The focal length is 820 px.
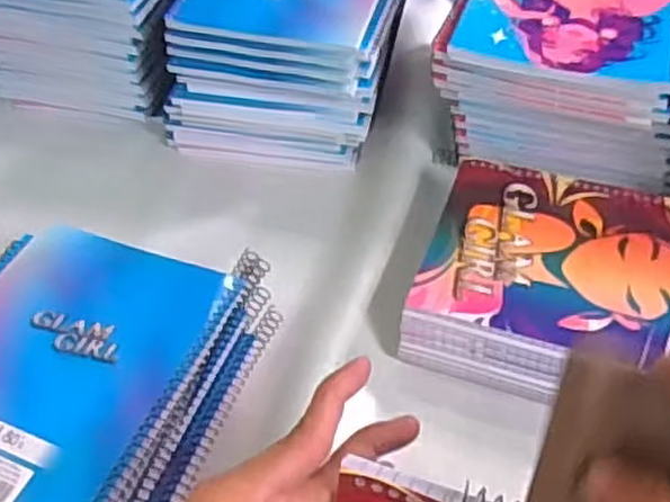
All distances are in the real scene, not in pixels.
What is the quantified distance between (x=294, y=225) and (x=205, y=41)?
0.511ft

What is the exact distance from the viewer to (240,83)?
638mm

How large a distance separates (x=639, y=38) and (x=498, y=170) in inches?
5.10

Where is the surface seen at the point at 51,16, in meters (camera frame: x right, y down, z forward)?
(-0.238, -0.197, 0.666)

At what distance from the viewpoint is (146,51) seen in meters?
0.670

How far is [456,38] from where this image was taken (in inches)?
23.19

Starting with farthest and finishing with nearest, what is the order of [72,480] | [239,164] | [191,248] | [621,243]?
1. [239,164]
2. [191,248]
3. [621,243]
4. [72,480]

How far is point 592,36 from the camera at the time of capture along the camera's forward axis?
0.592m

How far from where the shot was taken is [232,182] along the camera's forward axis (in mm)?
662

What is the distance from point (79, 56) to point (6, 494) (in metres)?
0.415

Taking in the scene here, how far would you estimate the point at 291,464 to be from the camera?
0.308 m

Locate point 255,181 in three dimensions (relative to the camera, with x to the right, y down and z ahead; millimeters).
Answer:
(-66, -57, 664)

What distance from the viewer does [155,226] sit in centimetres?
62.1

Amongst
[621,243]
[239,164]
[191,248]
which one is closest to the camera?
[621,243]

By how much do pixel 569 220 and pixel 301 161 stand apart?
0.714 ft

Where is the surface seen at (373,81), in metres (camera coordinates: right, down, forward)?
(0.028, -0.127, 0.625)

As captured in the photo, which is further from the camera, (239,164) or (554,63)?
(239,164)

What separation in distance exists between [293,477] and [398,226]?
0.323 metres

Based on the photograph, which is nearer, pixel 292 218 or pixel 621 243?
pixel 621 243

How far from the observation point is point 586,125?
59.5cm

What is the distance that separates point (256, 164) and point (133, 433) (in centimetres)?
31.6

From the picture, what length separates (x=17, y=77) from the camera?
2.342ft

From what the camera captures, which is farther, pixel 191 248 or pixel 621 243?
pixel 191 248
